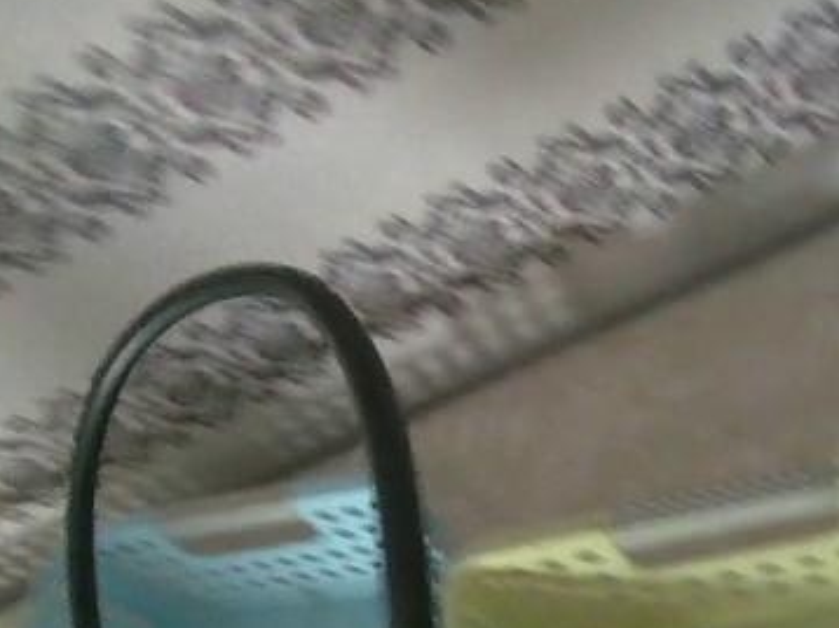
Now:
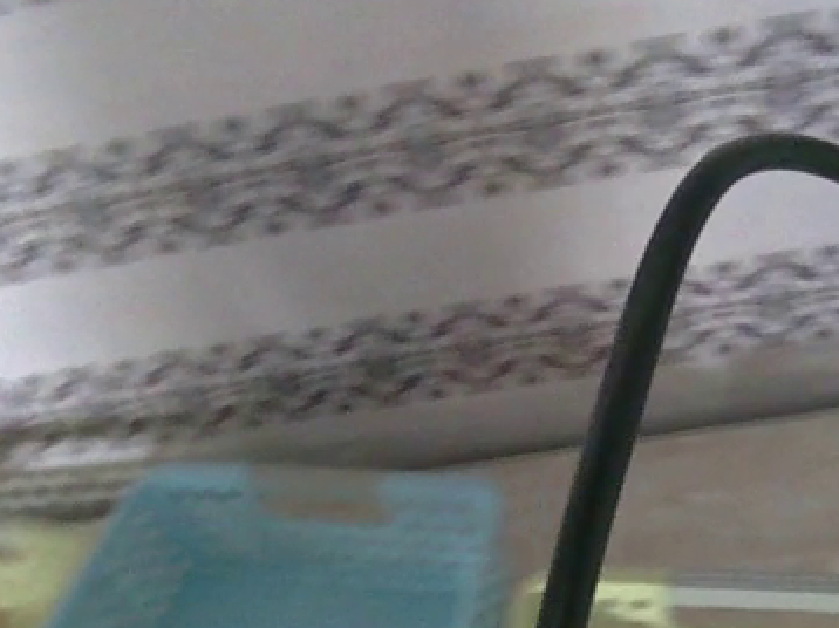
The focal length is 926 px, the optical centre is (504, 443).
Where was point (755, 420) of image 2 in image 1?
[723, 277]
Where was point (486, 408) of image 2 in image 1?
[416, 352]
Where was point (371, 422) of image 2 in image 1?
[299, 403]
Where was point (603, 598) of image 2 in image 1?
[548, 561]
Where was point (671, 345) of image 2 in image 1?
[596, 219]
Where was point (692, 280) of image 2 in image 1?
[590, 137]
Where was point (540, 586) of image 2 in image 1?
[470, 567]
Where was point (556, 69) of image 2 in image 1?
out of view
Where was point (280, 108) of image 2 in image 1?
[24, 93]
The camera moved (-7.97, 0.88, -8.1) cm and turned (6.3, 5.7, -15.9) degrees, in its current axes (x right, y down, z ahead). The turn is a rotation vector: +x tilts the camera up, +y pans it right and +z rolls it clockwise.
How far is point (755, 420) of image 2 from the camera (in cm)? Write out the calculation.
Match in image 1: (723, 277)
Lens distortion: small
Without the rotation = (723, 277) rotated by (-6.3, -5.7, 15.9) degrees = (649, 433)
Disparity in x = 649 - 755 = -106 px
Pixels from centre = 649 - 504 = 145 px
Depth = (focal length * move right - pixels from centre * move ahead) / disparity = (926 * (-7.97) - 145 * (-8.1)) / (-106) = (-7380.22 - (-1174.5)) / (-106) = -6205.72 / (-106) = 58.5 cm
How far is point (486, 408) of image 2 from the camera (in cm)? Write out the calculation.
Match in image 1: (416, 352)
Lens distortion: small
Without the rotation = (416, 352) rotated by (-6.3, -5.7, 15.9) degrees = (338, 419)
Disparity in x = 338 - 486 = -148 px
Pixels from centre = 338 - 504 = -166 px
Depth = (focal length * move right - pixels from centre * move ahead) / disparity = (926 * (-7.97) - (-166) * (-8.1)) / (-148) = (-7380.22 - 1344.6) / (-148) = -8724.82 / (-148) = 59.0 cm
